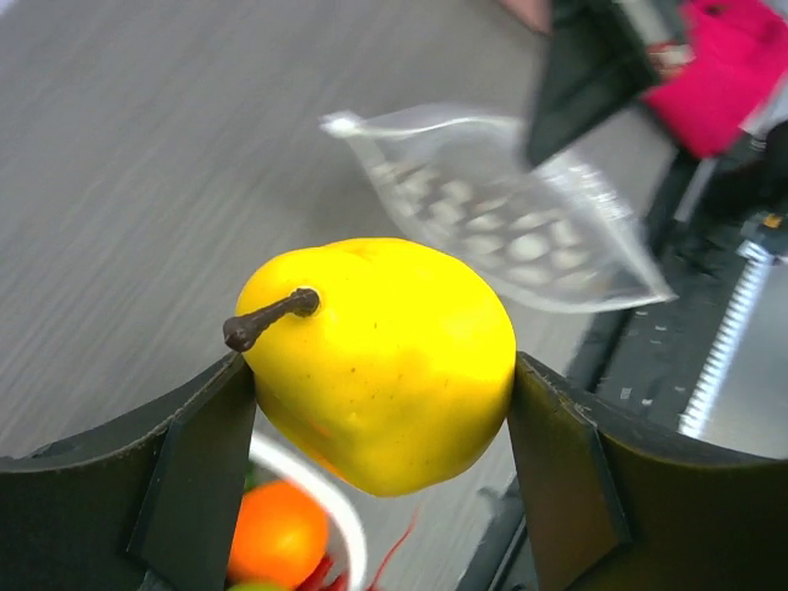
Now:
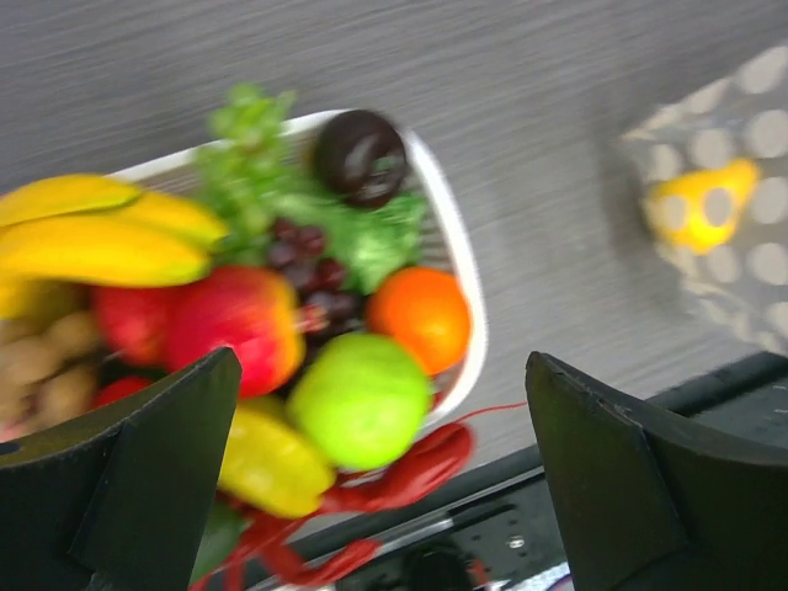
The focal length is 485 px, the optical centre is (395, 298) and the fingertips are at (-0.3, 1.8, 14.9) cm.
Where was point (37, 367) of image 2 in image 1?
out of view
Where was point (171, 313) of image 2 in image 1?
out of view
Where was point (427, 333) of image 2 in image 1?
[280, 548]
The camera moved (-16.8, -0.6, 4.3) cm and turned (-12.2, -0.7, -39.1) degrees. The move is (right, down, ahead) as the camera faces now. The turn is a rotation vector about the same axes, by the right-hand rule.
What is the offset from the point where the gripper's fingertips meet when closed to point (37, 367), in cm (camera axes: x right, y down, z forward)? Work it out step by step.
Match in image 1: out of view, so can't triangulate
Depth ≈ 26.7 cm
Right of the camera ≈ -20.0 cm
Down from the camera ≈ 3.9 cm
Offset = (right, down, depth) − fingertips = (-20.0, 3.9, 26.7) − (-0.3, 1.8, 14.9) = (-19.7, 2.1, 11.8) cm
Would closing now pinch that exact spot? no
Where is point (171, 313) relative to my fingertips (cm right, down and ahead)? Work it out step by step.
Match in image 1: out of view, so can't triangulate
Depth ≈ 25.4 cm
Right of the camera = (x − centre x) × depth / focal length = (171 − 395) × 25.4 / 485 = -11.7 cm
Down from the camera = (y − centre y) × depth / focal length = (313 − 298) × 25.4 / 485 = 0.8 cm
Offset = (right, down, depth) − fingertips = (-11.7, 0.8, 25.4) − (-0.3, 1.8, 14.9) = (-11.4, -1.0, 10.5) cm
Would closing now pinch that exact spot? no
